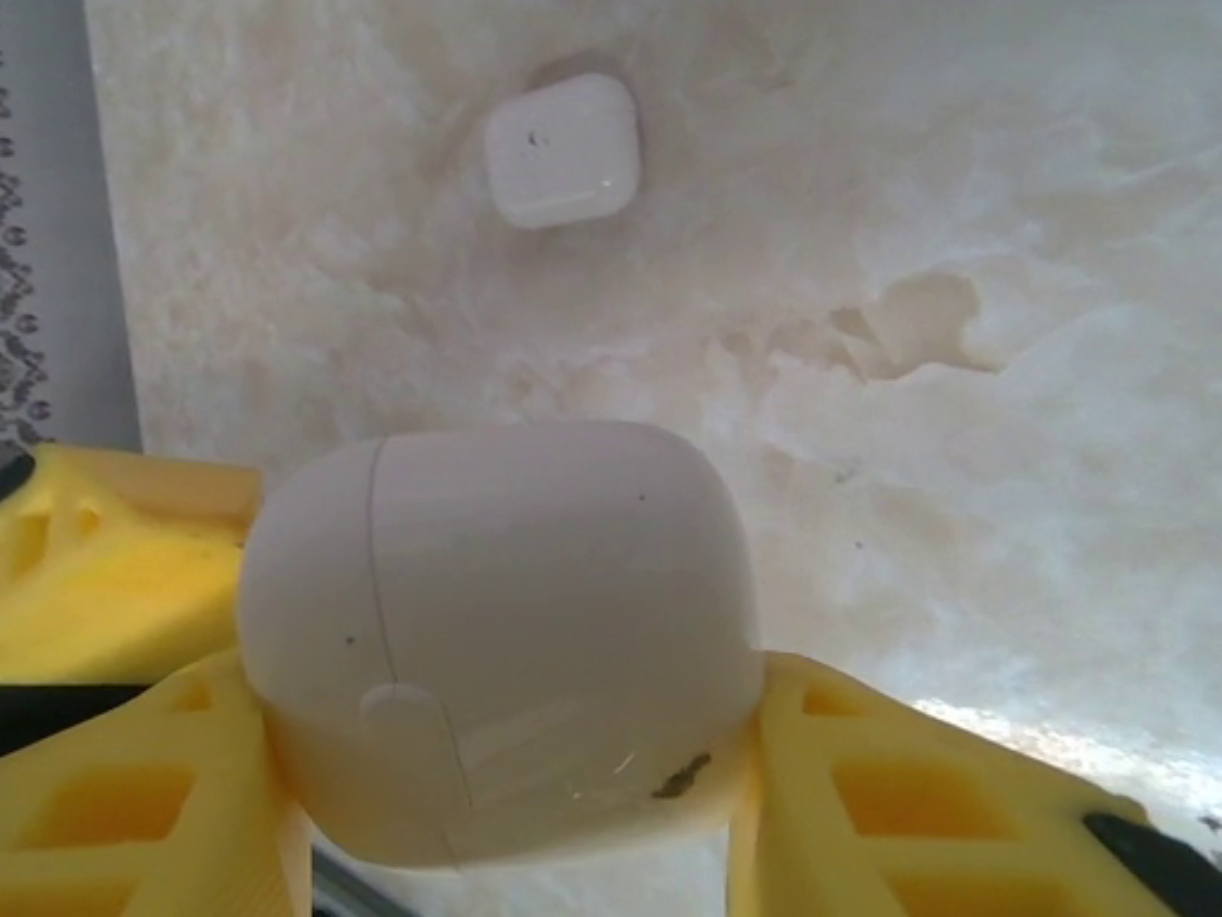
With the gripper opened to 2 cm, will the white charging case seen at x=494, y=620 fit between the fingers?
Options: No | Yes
No

